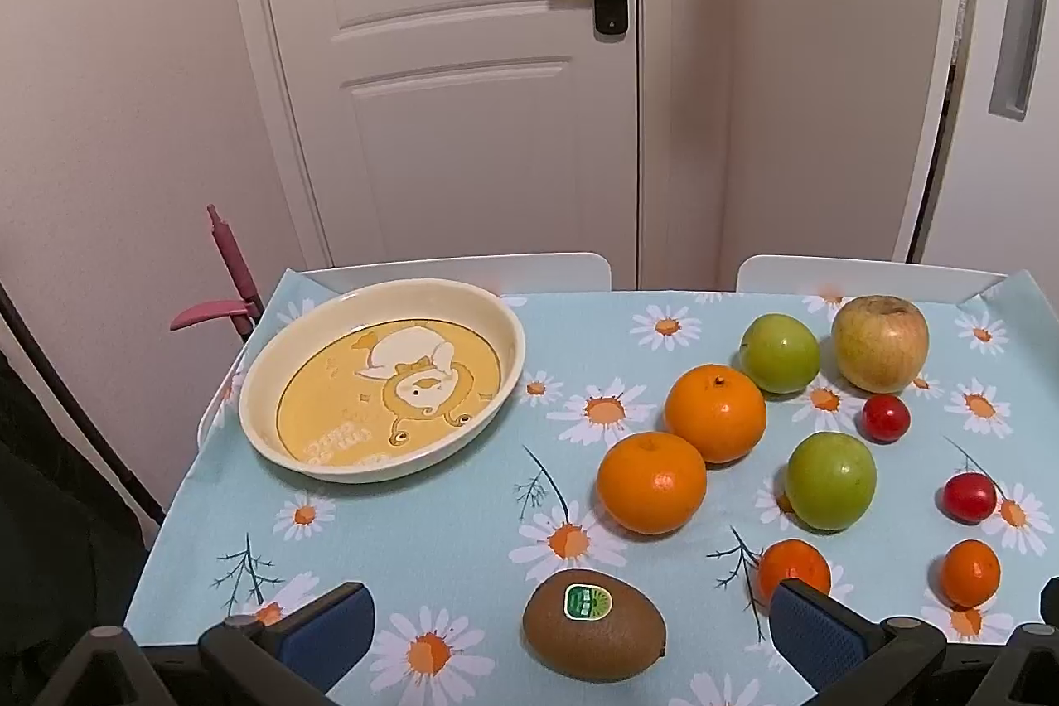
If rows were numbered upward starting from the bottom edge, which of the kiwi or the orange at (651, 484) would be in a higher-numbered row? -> the orange
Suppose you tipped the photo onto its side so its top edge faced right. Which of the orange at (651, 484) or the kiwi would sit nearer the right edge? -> the orange
